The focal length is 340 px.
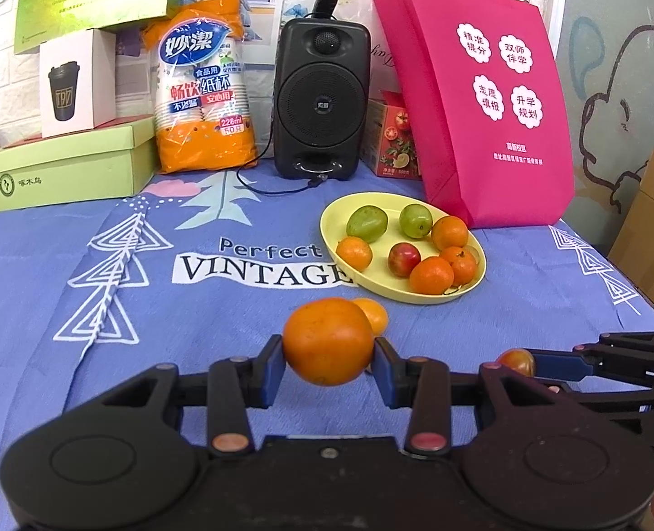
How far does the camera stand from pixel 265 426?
18.6 centimetres

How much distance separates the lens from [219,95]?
0.417m

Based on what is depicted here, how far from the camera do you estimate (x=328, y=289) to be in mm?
300

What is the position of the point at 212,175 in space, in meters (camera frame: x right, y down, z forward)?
(-0.163, -0.128, 0.452)

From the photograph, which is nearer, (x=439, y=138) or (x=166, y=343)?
(x=166, y=343)

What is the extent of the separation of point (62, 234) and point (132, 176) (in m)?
0.119

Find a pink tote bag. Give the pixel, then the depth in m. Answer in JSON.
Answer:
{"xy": [488, 112], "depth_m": 0.408}

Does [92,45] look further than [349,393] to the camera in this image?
Yes

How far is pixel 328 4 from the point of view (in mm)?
373

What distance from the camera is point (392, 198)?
0.423 meters

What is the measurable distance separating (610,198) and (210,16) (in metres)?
1.221

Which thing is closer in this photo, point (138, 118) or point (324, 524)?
point (324, 524)

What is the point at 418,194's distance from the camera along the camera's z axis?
471 mm

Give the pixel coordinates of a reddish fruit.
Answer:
(517,360)

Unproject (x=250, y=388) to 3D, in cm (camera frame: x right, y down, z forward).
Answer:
(-2.4, 4.0, 10.2)

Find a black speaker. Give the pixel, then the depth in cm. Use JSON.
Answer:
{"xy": [320, 98], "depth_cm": 41.0}

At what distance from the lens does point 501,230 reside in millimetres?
427

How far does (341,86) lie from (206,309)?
0.330 meters

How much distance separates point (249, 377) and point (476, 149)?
409 mm

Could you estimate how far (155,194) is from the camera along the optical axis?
0.395 meters
